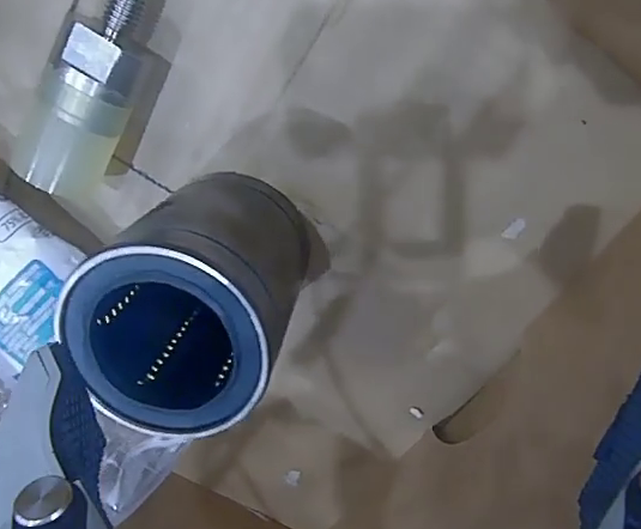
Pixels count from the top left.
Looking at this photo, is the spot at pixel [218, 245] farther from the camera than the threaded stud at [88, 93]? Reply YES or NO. NO
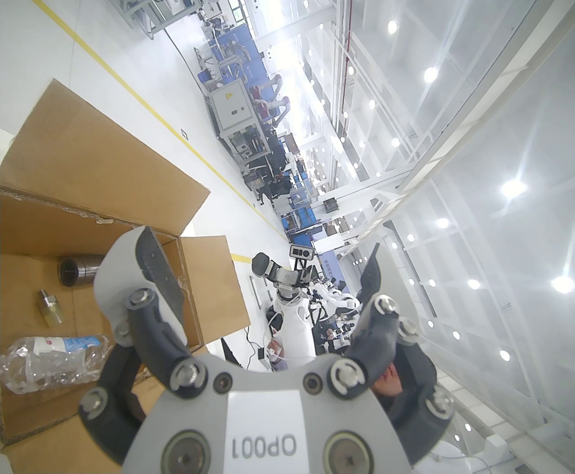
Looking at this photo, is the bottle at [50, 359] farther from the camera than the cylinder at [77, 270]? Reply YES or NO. NO
